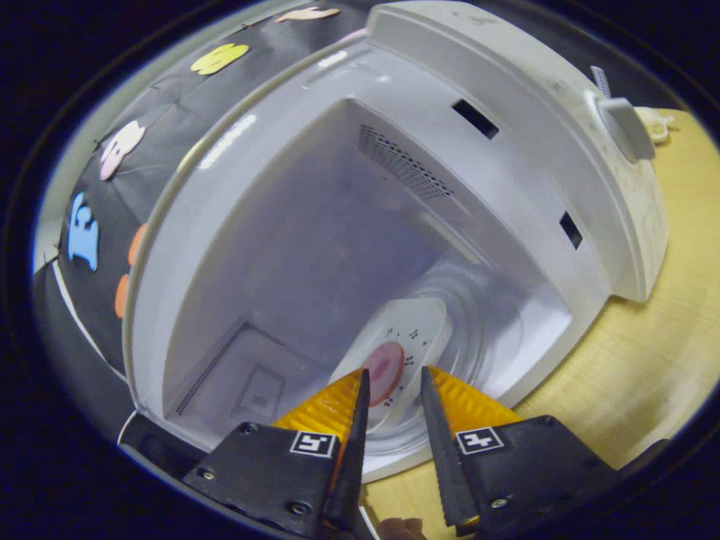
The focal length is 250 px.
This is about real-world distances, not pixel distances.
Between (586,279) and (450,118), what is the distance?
4.93 inches

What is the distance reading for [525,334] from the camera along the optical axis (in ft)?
0.420

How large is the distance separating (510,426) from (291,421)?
0.083 meters

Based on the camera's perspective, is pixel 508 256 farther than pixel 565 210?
Yes

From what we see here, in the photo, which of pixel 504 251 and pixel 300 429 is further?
pixel 504 251

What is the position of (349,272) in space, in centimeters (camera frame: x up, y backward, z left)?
(-0.4, -34.1, 1.4)

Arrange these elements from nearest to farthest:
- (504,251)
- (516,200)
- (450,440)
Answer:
(450,440) → (516,200) → (504,251)

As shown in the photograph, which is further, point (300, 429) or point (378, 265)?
point (378, 265)

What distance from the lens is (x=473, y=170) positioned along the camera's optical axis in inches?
3.06

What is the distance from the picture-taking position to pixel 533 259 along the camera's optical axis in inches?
3.58

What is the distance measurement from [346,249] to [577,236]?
27.5 centimetres

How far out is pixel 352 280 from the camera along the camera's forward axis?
345mm

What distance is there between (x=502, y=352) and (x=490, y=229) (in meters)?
0.101

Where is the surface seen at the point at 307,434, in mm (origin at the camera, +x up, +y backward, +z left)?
(-62, -61, 19)

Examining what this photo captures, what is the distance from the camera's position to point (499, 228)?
93 millimetres

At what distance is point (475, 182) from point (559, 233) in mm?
56

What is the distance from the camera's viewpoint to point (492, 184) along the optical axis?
79mm

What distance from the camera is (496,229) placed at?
0.315ft

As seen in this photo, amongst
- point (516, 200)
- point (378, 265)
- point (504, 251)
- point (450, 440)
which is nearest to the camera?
point (450, 440)

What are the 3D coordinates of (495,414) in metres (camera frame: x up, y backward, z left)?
(-0.069, -0.072, -0.055)

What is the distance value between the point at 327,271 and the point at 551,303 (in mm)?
277

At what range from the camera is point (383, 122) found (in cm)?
7.5

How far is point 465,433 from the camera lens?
5.9cm
